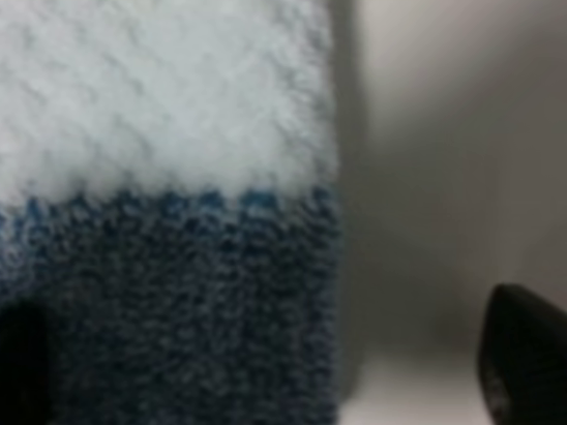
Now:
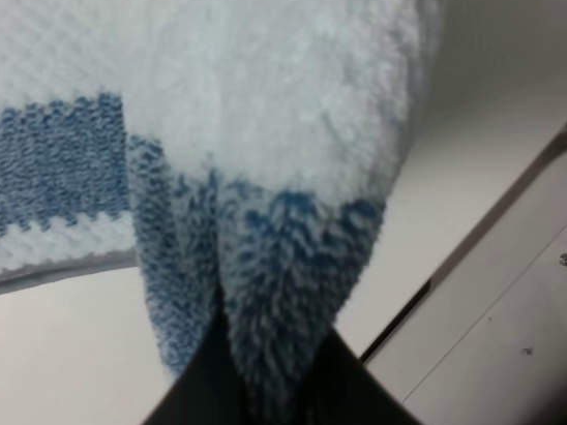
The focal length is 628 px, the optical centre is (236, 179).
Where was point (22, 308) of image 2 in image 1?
out of view
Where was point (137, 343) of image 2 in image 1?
out of view
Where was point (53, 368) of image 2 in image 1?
out of view
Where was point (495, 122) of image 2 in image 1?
out of view
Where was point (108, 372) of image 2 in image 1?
out of view
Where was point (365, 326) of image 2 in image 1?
out of view
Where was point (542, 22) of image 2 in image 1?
out of view
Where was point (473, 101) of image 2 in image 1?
out of view
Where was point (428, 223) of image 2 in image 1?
out of view
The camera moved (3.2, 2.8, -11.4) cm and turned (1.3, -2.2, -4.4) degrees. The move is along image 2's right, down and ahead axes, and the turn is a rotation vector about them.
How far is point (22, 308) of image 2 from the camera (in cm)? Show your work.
Same point in image 1: out of view, so can't triangulate
Depth ≈ 25.2 cm
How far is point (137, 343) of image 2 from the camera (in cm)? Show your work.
Same point in image 1: out of view, so can't triangulate
Depth ≈ 25.3 cm
